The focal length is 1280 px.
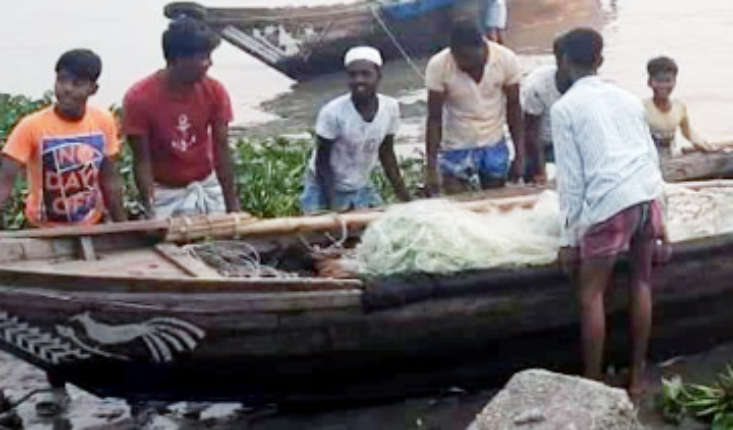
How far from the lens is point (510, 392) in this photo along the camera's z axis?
15.2ft

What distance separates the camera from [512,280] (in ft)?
17.5

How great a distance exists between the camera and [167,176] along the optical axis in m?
6.11

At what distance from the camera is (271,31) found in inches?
576

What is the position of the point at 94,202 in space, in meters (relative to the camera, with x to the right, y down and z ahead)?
(-1.20, -0.06, 5.77)

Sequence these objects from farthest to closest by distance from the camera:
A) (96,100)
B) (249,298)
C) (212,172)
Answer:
(96,100), (212,172), (249,298)

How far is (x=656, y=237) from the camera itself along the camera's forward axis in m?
5.24

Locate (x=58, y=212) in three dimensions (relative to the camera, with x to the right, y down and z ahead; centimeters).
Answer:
(-133, -1, 568)

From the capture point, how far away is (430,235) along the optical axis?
5373mm

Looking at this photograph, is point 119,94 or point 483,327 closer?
point 483,327

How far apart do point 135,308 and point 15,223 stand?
10.0 feet

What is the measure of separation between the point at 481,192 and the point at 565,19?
1333 cm

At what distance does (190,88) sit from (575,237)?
192 centimetres

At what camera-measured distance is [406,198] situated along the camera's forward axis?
22.0 ft

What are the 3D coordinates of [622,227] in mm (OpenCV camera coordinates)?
(1030, 51, 5088)

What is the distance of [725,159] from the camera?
7.45 meters

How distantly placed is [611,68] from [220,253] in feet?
42.5

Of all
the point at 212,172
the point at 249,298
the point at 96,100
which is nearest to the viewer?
the point at 249,298

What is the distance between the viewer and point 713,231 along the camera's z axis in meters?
5.72

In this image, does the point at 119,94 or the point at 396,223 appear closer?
the point at 396,223

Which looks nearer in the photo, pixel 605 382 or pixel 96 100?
pixel 605 382

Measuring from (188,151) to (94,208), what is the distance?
525mm

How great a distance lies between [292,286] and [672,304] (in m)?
1.79
